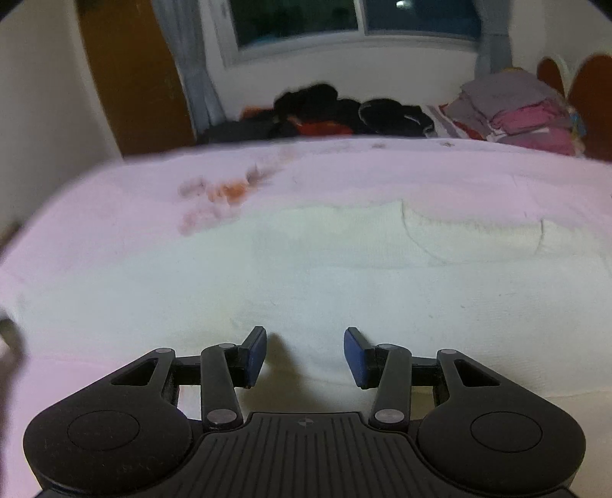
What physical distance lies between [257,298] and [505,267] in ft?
0.608

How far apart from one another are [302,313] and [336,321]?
2.3cm

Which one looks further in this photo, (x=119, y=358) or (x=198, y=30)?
(x=198, y=30)

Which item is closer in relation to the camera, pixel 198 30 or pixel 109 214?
pixel 109 214

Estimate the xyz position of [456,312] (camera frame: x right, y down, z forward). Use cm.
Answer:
(9.6, 2.9, 16.1)

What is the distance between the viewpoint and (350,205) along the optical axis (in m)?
0.261

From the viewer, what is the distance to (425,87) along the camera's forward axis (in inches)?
55.04

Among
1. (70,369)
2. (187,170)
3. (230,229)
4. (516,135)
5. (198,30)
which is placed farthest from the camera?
(198,30)

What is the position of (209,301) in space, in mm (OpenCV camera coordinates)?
(-71, 27, 203)

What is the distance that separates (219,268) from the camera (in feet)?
0.747

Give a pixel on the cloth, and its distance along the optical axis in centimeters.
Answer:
(306,276), 20.5 centimeters

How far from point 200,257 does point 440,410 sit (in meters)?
0.231

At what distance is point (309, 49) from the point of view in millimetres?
1381

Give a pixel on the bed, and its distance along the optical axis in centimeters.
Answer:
(95, 214), 35.8 centimeters

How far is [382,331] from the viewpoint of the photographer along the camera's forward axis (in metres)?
0.162

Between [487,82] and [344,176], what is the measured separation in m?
1.491

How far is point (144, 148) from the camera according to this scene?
195.0cm

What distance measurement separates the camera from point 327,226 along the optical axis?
0.242 metres

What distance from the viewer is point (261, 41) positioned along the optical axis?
4.556ft
